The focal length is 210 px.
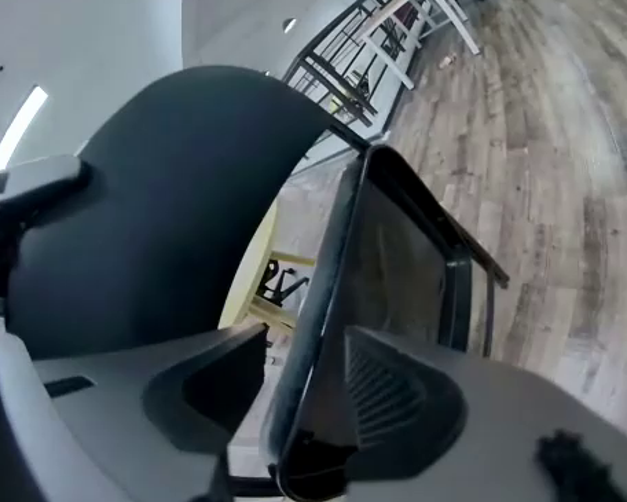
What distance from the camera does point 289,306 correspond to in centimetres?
165.1

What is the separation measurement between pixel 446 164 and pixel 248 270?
1144mm

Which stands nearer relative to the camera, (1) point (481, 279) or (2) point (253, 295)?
(2) point (253, 295)

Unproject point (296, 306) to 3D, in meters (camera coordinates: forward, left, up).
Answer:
(1.585, 0.130, -0.426)

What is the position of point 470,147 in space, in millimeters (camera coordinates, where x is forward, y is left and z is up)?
(861, -844, 520)

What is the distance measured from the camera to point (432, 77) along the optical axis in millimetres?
1334

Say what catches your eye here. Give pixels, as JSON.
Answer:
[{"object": "seat panel", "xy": [336, 271]}, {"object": "dark backrest", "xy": [165, 189]}]

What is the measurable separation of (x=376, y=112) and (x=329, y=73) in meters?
0.572

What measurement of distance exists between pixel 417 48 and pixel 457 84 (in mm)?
1551

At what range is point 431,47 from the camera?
5.046 feet

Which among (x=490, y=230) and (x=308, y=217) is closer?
(x=490, y=230)

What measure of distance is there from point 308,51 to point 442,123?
122.4cm

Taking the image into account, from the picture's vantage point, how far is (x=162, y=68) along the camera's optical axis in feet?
5.538

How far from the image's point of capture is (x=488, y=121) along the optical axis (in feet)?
2.614

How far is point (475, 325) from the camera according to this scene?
610mm

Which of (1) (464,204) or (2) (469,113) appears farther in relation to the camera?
(2) (469,113)

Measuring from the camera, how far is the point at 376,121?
64.82 inches

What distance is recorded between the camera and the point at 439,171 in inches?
39.14
